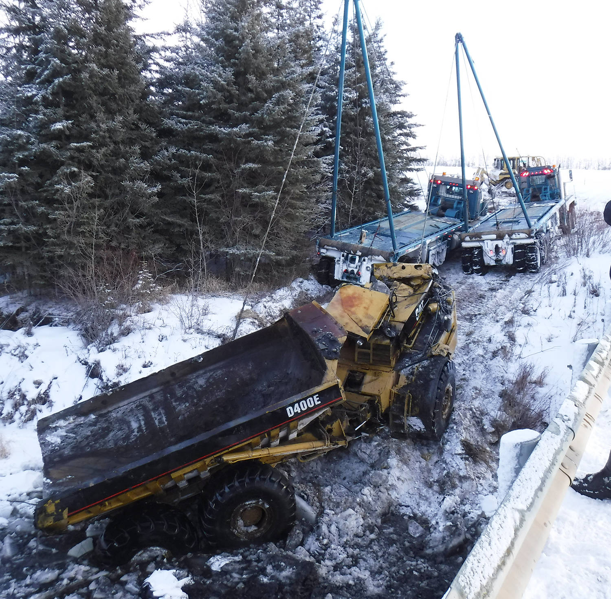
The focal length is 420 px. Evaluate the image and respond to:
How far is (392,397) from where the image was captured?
506cm

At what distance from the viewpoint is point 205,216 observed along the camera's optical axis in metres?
10.0

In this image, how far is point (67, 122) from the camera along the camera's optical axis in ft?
24.6

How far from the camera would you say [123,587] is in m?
3.11

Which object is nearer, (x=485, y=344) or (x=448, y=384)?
(x=448, y=384)

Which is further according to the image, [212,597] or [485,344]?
[485,344]

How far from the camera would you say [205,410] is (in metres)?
4.30

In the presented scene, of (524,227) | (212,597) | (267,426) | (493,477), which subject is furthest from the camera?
(524,227)

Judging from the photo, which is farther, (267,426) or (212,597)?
(267,426)

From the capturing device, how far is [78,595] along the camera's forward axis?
3.05m

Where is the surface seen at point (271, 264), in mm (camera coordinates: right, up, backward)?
(-855, 886, -10719)

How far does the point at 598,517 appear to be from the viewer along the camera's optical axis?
1.92m

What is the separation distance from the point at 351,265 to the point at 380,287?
461 cm

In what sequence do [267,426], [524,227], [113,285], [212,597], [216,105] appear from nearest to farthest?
[212,597] → [267,426] → [113,285] → [216,105] → [524,227]

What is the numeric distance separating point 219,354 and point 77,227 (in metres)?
4.73

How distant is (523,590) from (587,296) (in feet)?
27.8

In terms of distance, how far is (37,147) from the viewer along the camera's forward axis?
289 inches

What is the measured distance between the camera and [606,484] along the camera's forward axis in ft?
6.75

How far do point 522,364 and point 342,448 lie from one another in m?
3.55

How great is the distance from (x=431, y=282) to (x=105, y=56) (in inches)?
304

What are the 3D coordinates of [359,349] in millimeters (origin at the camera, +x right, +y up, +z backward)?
(693, -631, -5375)

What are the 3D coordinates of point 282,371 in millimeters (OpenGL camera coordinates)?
(-254, -793, -4648)

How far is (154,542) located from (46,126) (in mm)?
7468
